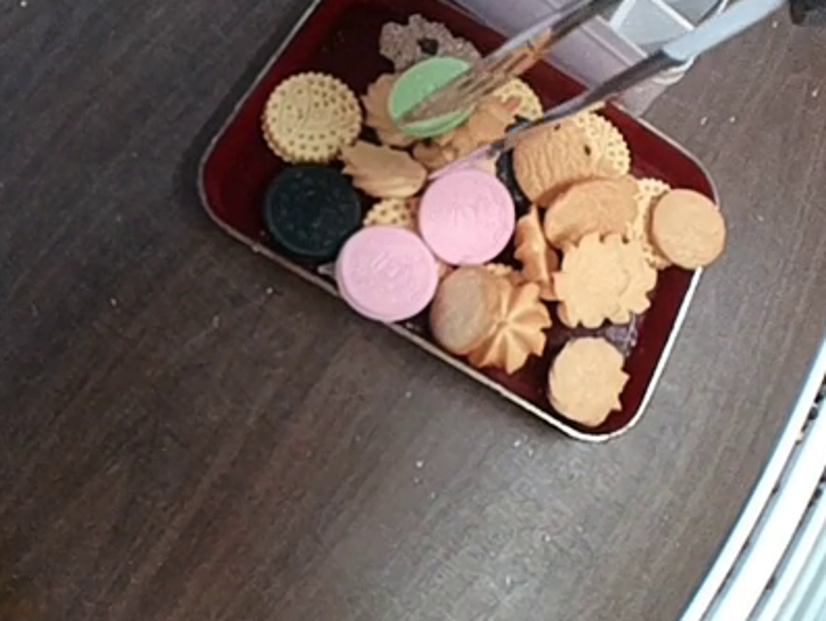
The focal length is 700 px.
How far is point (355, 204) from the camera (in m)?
0.319
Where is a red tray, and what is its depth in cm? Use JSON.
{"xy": [337, 34], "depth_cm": 34.9}
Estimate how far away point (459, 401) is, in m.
0.323
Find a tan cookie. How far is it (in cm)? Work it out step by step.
Position in the image: (586, 385)
Edges: (574, 421), (599, 339)
Size in pixels = √((599 - 574)² + (421 - 339)²) = 86 px
Real size ≈ 4.0 cm
Distance = focal length · real size / size in pixels = 700 · 4.0 / 86 = 32.6 cm
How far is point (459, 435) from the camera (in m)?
0.320
